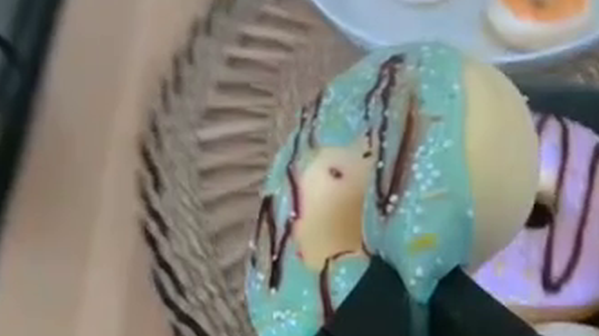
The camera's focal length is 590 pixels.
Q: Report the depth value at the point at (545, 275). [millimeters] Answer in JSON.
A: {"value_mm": 190}
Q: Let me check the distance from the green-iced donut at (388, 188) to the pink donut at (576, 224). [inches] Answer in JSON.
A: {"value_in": 4.8}
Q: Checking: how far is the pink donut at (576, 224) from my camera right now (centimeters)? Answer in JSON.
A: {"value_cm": 19.7}
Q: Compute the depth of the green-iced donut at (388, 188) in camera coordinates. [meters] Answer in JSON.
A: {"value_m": 0.107}
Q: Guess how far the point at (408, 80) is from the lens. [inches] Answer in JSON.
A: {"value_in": 4.7}
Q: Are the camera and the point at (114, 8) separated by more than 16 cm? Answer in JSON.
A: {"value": true}
